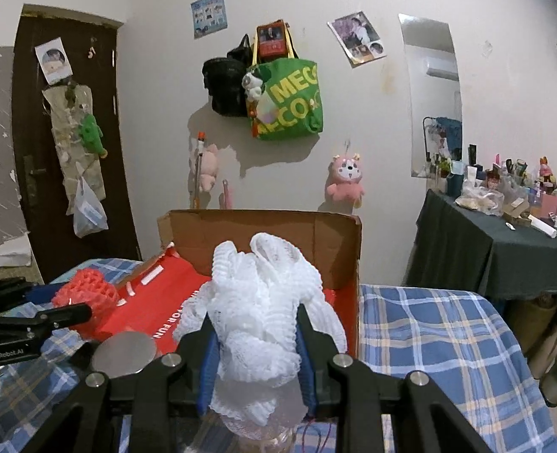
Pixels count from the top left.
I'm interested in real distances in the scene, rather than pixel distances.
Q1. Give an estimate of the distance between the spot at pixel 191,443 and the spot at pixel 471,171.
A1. roughly 1351 millimetres

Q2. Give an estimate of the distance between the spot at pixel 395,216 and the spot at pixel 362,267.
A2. roughly 336 millimetres

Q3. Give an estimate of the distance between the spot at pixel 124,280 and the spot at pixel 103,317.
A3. roughly 188 millimetres

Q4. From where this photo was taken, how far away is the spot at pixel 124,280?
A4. roughly 361 millimetres

